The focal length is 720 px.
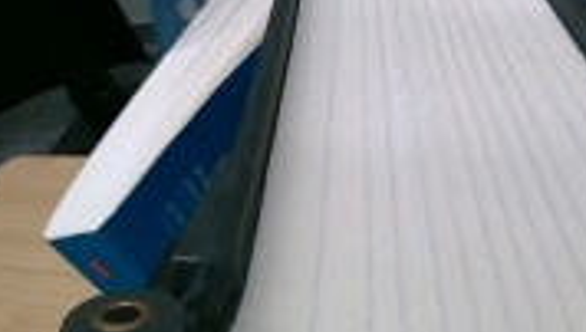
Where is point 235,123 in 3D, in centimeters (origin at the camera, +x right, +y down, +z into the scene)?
(-2.3, -1.8, 29.4)

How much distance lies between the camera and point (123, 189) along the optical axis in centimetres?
25.8

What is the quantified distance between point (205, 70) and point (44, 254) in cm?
42.2

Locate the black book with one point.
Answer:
(469,162)

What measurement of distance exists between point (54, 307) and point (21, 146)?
1.491 metres

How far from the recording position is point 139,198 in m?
0.259

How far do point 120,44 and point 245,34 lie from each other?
154.9 centimetres

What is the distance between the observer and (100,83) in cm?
180.5

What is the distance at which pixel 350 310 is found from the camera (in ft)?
0.232

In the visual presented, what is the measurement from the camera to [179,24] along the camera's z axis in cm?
32.9

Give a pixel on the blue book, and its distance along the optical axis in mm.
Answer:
[156, 149], 268 mm

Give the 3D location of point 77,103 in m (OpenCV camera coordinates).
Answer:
(-0.532, -0.157, 1.832)

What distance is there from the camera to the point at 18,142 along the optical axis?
200.1 cm

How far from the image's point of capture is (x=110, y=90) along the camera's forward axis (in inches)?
72.03

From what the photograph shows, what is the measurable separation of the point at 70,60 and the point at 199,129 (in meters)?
1.550

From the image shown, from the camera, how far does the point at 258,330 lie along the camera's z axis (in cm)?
7.0
